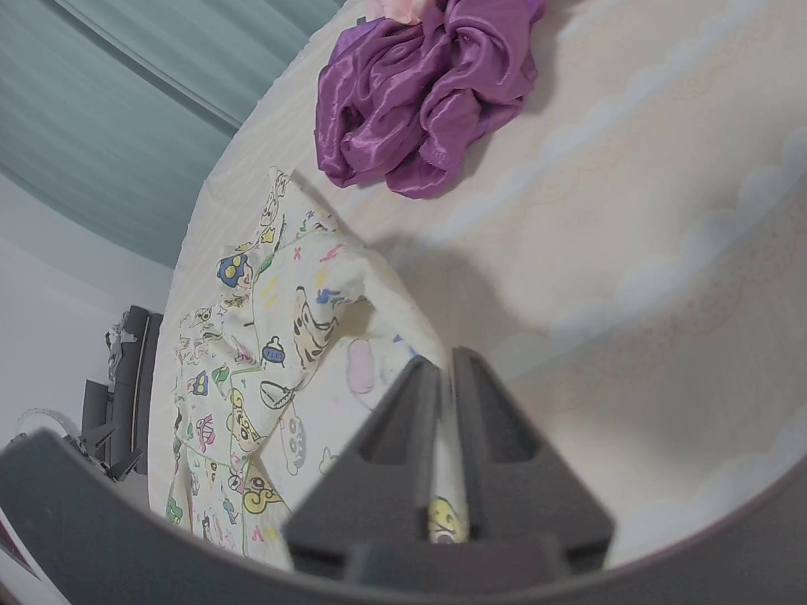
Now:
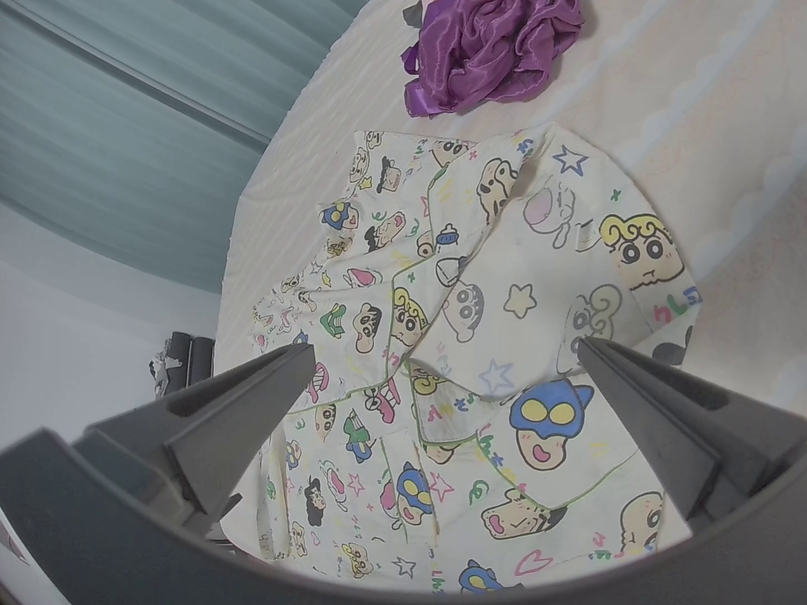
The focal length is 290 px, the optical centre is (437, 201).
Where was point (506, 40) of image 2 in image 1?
[408, 108]
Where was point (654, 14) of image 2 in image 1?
[645, 96]
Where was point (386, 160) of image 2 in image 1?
[284, 218]
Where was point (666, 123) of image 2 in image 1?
[596, 329]
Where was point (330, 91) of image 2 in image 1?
[290, 94]
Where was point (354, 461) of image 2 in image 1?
[226, 519]
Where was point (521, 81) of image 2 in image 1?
[420, 171]
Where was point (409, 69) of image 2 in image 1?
[321, 110]
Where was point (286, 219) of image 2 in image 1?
[220, 234]
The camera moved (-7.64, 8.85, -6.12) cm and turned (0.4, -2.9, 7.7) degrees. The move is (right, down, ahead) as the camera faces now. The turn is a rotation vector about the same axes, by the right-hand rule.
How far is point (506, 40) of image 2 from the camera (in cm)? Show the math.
Match in image 1: (408, 108)
Lens distortion: too large to triangulate
Depth ~ 22.6 cm
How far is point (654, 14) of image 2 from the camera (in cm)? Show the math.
Match in image 1: (645, 96)
Lens distortion: too large to triangulate
Depth ~ 17.6 cm
